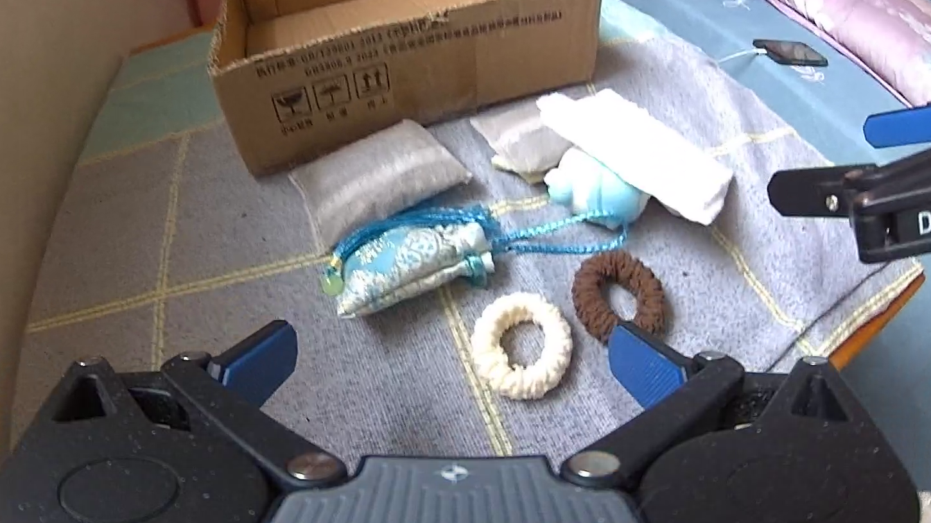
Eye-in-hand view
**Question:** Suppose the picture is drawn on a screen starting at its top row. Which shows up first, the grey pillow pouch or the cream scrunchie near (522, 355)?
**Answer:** the grey pillow pouch

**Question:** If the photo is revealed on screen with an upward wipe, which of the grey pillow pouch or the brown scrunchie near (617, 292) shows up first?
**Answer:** the brown scrunchie

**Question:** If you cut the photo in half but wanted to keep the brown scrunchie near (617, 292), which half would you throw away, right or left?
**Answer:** left

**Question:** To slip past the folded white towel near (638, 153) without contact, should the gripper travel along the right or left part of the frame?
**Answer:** left

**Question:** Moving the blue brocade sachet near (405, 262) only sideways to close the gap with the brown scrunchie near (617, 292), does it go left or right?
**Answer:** right

